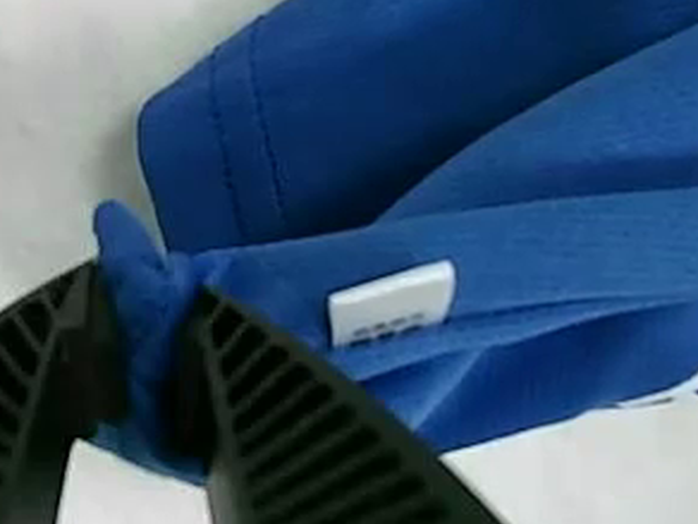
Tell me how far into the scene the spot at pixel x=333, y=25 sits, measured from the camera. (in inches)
6.6 in

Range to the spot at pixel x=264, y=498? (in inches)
3.8 in

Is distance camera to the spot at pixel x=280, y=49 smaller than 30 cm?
yes

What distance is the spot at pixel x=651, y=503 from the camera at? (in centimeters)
20.4 cm

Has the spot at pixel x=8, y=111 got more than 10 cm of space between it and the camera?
yes

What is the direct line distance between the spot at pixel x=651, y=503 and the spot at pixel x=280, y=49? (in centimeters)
10.3 cm

